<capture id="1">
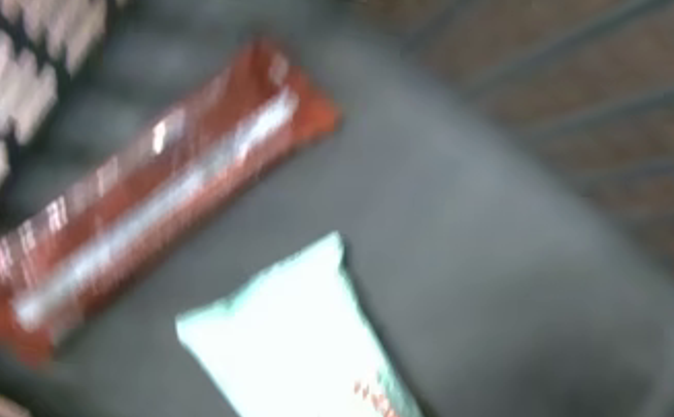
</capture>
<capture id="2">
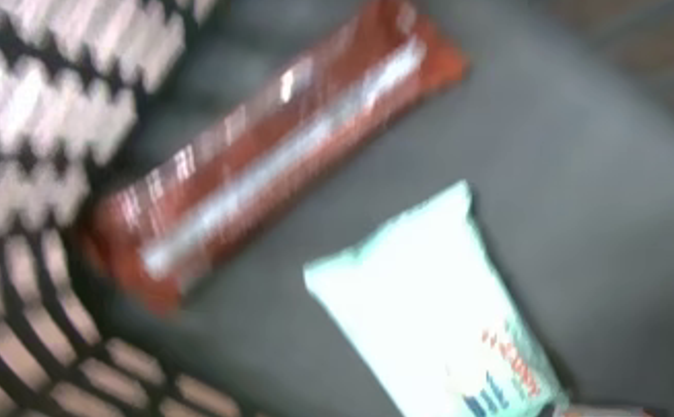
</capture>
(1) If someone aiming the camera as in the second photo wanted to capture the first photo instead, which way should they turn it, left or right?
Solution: Right
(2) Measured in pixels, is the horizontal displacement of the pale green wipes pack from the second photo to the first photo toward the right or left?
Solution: Left
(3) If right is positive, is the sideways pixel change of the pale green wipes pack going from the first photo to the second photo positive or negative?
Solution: Positive
